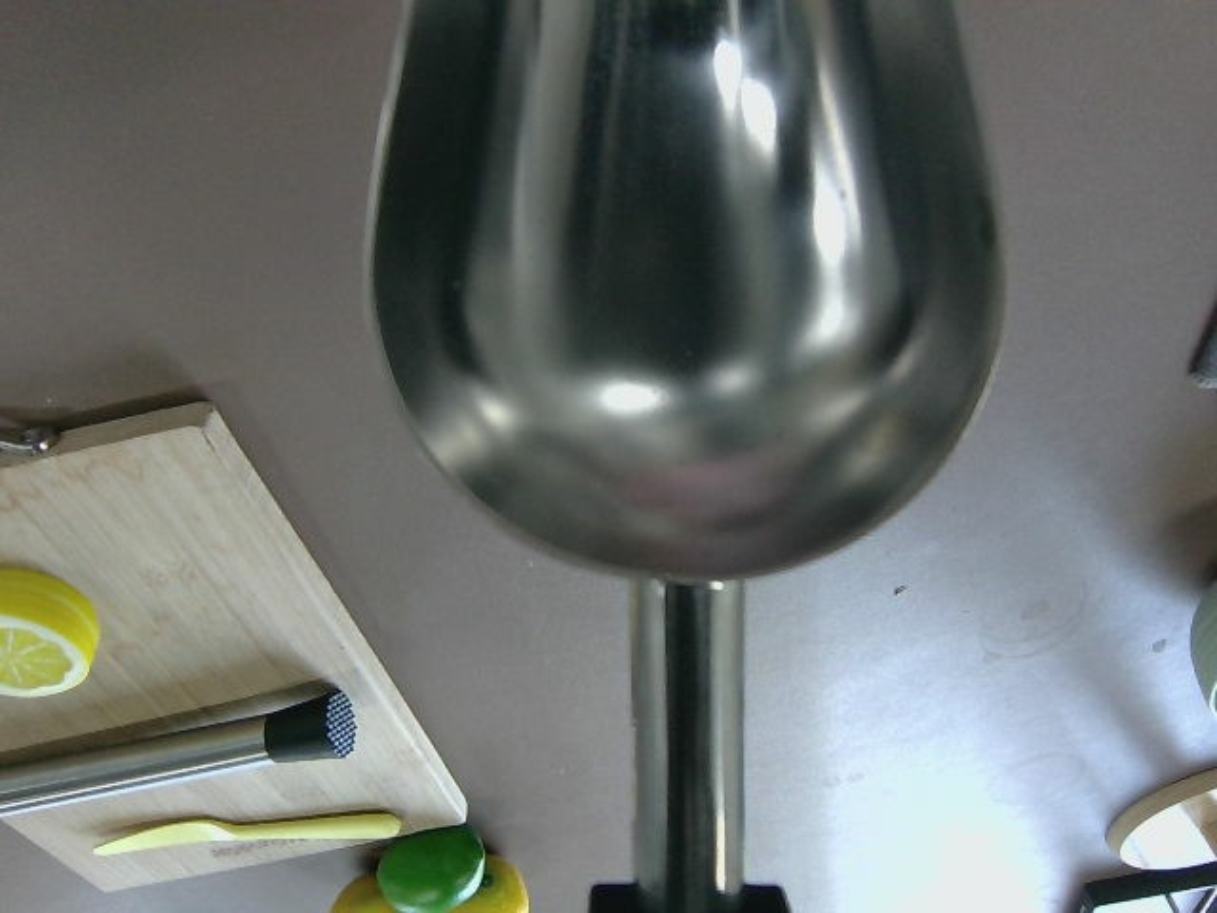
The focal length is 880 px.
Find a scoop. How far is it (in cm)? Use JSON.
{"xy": [687, 238], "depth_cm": 11.7}
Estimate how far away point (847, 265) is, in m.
0.125
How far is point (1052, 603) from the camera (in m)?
0.479
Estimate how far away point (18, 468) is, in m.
0.329
